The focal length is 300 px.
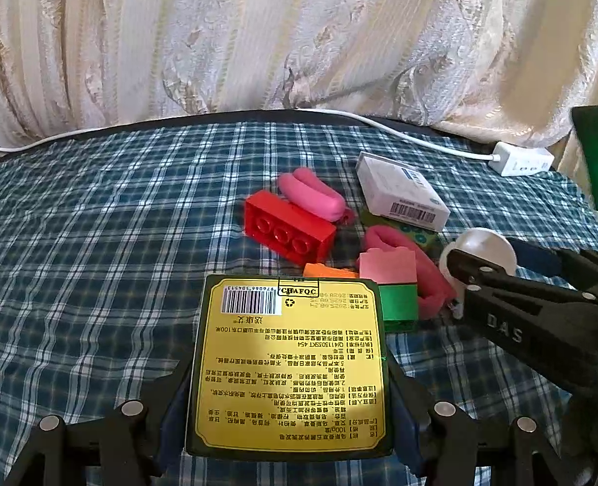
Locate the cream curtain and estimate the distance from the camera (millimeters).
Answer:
[286,23], 315 millimeters

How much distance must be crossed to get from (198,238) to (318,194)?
0.312 ft

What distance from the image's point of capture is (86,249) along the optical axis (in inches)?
7.99

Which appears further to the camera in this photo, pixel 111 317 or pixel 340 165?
pixel 340 165

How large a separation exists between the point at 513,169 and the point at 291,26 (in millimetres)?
366

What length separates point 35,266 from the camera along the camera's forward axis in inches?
7.20

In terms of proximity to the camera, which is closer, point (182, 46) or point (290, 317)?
point (290, 317)

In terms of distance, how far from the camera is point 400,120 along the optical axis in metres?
0.413

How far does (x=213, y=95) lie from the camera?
38.8 cm

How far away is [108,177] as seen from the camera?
0.276 meters

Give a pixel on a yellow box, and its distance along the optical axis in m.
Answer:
(291, 368), 0.088 m

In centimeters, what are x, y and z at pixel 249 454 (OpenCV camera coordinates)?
(-1.4, 6.1, 7.1)

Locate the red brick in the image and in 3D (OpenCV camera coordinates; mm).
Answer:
(286,232), at (-8, -7, 197)

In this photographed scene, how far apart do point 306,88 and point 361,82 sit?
0.250 feet

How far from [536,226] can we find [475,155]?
125mm

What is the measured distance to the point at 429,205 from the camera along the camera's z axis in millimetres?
213

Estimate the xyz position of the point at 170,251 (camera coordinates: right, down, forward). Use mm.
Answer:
(-94, 5, 208)

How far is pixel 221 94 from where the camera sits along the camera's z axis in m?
0.388

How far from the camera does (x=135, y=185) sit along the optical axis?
0.267 metres

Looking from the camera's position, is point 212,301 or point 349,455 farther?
point 212,301

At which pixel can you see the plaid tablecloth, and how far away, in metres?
(40, 279), 0.175 metres
